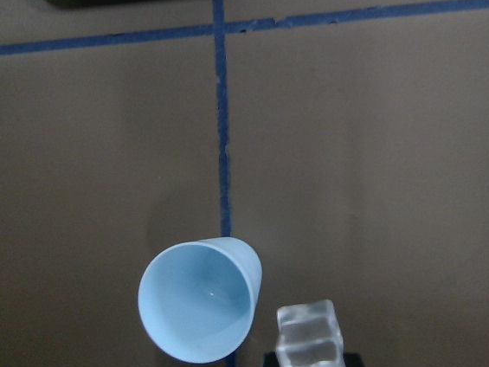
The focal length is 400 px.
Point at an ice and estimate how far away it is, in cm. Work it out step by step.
Position in the image: (310, 344)
Endpoints: (279, 334), (340, 334)
Size in the image = 340 - 279 = 61 px
True size ~ 2.4 cm
Distance = focal length * true size / size in the image = 400 * 2.4 / 61 = 15.7 cm
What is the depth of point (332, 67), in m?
0.328
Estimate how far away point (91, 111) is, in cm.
36.0
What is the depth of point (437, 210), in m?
0.314
